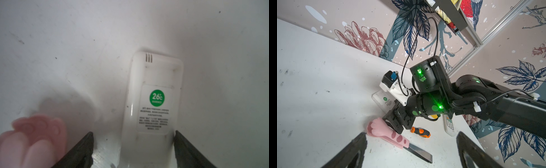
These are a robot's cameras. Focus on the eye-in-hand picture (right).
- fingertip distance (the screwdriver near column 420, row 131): 29 centimeters
